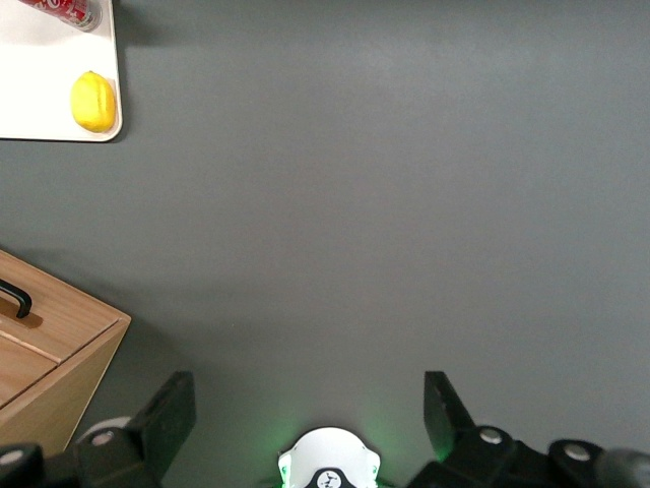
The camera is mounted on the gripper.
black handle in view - yes
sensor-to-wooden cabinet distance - 50.3 cm
